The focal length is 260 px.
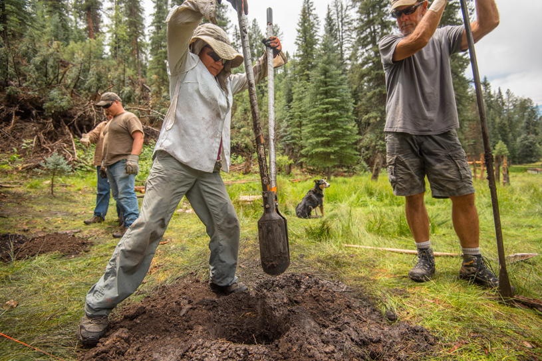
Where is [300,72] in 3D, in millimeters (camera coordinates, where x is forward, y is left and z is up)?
(23000, -2609, 9480)

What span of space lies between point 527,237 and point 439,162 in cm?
238

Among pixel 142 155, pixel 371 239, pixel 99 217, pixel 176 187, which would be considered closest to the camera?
pixel 176 187

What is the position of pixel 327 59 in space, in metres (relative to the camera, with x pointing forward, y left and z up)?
(14.75, -3.16, 6.79)

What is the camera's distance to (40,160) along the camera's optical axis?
8766mm

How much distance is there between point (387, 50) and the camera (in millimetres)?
2260

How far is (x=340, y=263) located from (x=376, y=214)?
2388 millimetres

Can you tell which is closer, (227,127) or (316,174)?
(227,127)

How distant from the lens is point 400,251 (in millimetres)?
2955

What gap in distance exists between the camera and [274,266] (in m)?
1.89

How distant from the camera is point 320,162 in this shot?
53.5 ft

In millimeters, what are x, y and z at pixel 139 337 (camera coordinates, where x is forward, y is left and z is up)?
(1593, 795, -950)

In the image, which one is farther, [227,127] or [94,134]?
[94,134]

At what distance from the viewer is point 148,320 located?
1.77m

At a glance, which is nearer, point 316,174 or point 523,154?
point 316,174

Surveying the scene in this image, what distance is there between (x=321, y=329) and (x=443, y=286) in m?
1.12

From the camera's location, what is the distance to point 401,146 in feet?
7.50

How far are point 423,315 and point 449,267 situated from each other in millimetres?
967

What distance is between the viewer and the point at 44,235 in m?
3.56

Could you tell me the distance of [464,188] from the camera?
2064mm

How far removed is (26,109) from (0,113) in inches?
36.2

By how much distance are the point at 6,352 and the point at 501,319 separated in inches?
112

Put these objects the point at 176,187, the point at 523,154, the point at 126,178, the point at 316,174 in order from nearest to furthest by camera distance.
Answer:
the point at 176,187, the point at 126,178, the point at 316,174, the point at 523,154
